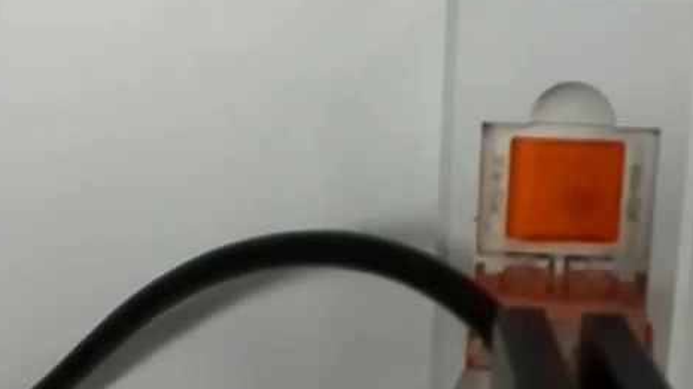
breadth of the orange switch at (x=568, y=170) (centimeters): 2.2
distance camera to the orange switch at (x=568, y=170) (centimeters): 20.9
